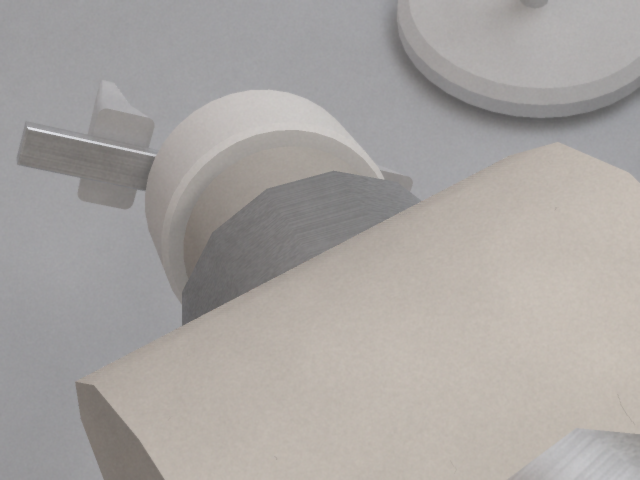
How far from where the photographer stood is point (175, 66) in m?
0.622

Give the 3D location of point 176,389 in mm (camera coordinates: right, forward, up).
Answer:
(-23, 217, -24)

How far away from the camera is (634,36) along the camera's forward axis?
1.974ft

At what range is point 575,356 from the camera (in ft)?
0.717

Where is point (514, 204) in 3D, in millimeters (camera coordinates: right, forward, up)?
(34, 240, 6)

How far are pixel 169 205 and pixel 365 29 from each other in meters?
0.308

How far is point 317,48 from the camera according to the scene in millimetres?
627

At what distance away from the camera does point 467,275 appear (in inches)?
8.91

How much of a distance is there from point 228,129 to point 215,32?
11.68 inches

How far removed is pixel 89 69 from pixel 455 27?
16.7cm

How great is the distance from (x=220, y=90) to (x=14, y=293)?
0.135 metres

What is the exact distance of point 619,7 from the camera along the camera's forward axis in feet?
2.012

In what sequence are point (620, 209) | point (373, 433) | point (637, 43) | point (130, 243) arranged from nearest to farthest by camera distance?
point (373, 433) → point (620, 209) → point (130, 243) → point (637, 43)

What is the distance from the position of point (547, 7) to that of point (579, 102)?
55 millimetres

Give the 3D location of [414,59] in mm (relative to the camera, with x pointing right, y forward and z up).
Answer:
(42, 610, 80)

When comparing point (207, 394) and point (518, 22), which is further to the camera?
point (518, 22)

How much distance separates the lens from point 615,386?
21.9cm

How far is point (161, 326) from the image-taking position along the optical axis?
533 millimetres

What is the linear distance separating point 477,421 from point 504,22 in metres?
0.420

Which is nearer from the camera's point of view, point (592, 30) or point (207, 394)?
point (207, 394)

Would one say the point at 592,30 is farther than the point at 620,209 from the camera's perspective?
Yes

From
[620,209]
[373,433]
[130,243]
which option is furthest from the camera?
[130,243]

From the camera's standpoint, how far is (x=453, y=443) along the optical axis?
0.210 meters
